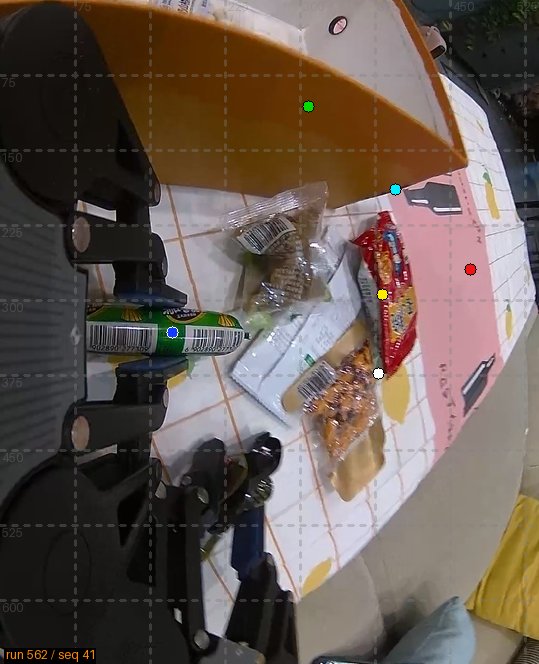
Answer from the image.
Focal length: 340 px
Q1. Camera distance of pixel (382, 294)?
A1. It's about 0.228 metres away.

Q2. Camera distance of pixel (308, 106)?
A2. That's 0.108 metres.

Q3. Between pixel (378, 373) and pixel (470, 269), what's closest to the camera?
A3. Pixel (378, 373), by the look of it.

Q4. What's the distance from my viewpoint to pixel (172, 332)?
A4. Close to 0.139 metres.

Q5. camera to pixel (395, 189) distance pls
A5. 0.203 metres, roughly.

